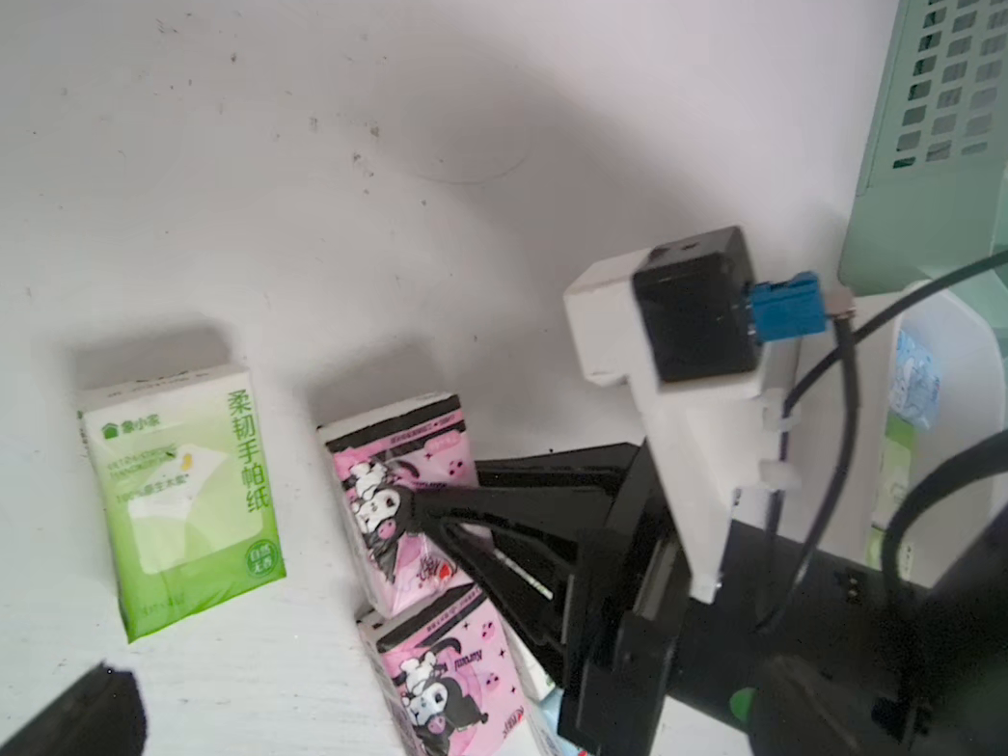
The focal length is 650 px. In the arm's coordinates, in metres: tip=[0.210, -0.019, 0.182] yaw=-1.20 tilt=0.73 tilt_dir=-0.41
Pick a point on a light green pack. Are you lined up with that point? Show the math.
Light green pack: pixel (169, 433)
Spot straight below the gripper: (221, 497)
Offset right in the picture ≈ -0.016 m
Offset up in the picture ≈ 0.021 m
Picture right, in the arm's axes = (cos(yaw), sin(yaw)) = (cos(-1.20), sin(-1.20)) = (0.362, -0.932)
Picture up, in the arm's axes = (-sin(yaw), cos(yaw)) = (0.932, 0.362)
Move = offset right × picture right + offset up × picture up = -0.016 × (0.362, -0.932) + 0.021 × (0.932, 0.362) = (0.014, 0.023) m
Goal = tip + move = (0.210, -0.019) + (0.014, 0.023) = (0.224, 0.004) m
Length of the move = √(0.014² + 0.023²) = 0.027 m
Lined up (within 0.02 m)? 0.027 ≥ 0.02, so no
